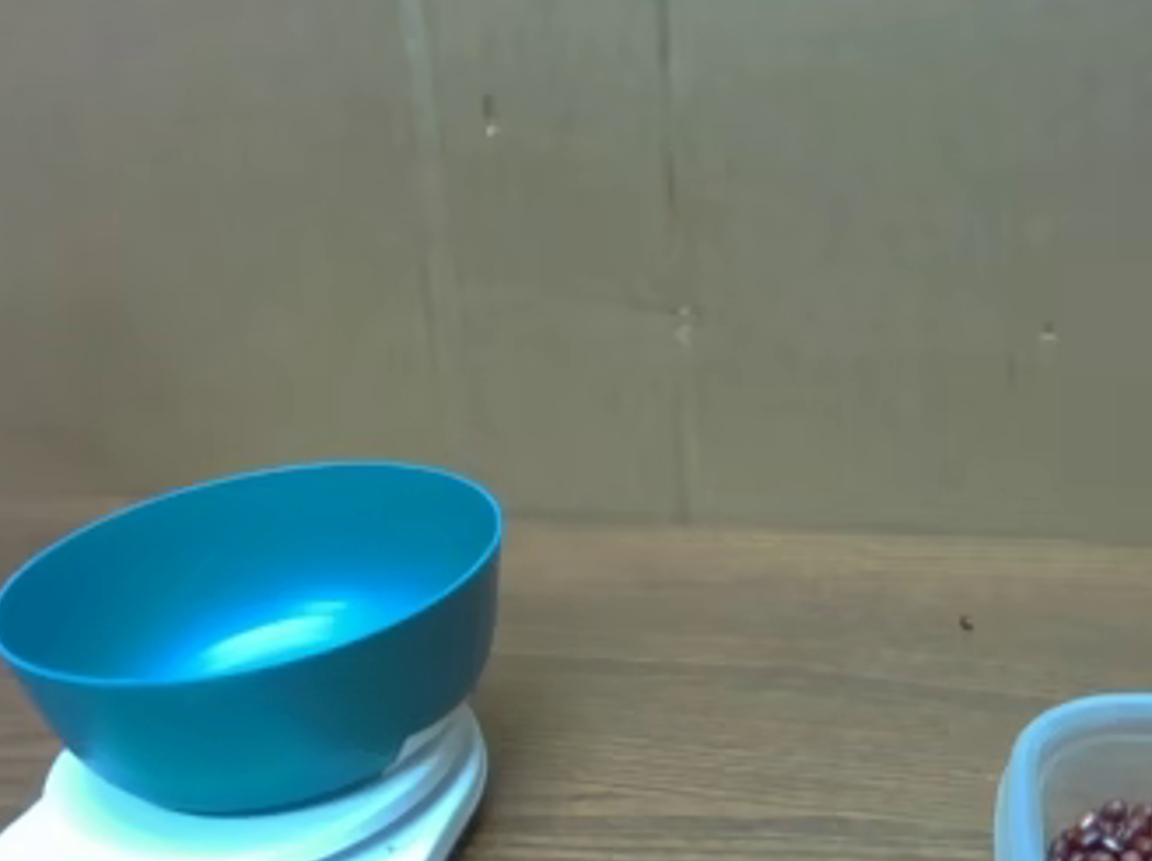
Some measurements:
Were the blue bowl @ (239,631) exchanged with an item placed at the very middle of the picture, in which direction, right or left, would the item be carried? left
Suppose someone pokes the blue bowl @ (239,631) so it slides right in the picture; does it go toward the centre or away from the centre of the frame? toward the centre
